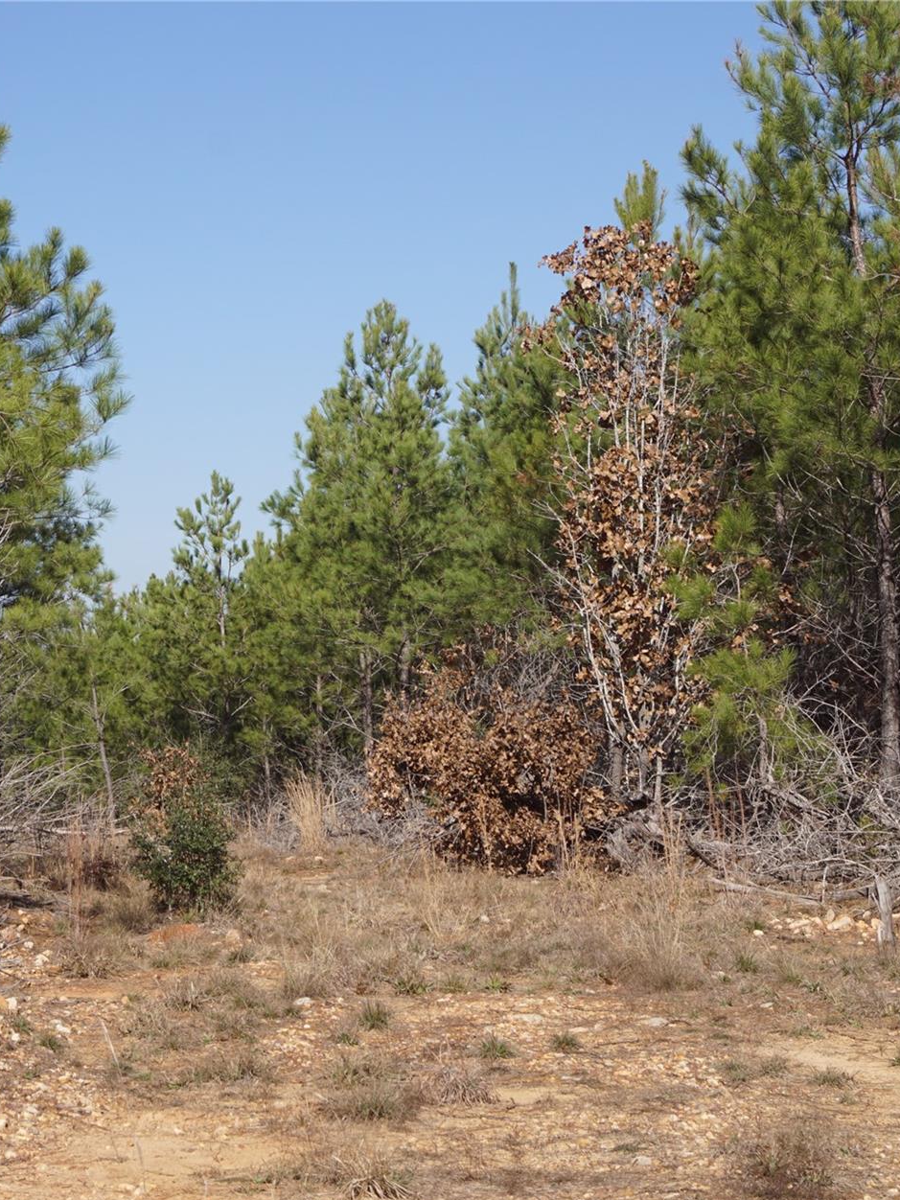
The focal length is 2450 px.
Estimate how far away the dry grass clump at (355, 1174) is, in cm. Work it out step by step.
Endpoints: (282, 1170), (413, 1178)
True size ~ 40.7 cm
Size in pixels = sqrt((413 - 282)**2 + (1178 - 1170)**2) = 131 px
Depth = focal length * true size / size in pixels = 2450 * 40.7 / 131 = 761.2 cm
